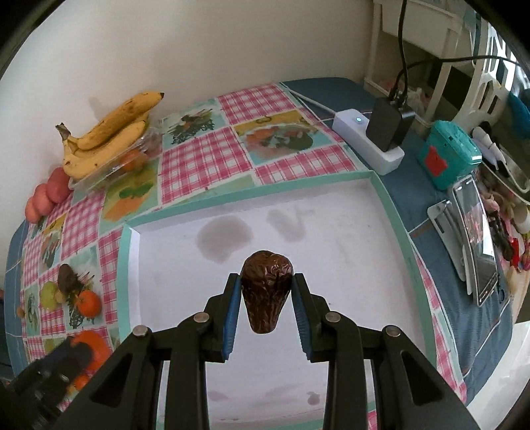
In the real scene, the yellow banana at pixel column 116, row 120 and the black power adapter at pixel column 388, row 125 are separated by 0.39 m, point to point.
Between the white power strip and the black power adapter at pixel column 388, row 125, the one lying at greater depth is the white power strip.
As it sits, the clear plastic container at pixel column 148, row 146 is 0.05 m tall.
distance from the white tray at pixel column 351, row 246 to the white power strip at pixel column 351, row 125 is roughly 0.18 m
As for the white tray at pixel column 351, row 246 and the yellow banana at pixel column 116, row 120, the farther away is the yellow banana.
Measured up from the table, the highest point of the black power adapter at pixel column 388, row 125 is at 0.08 m.
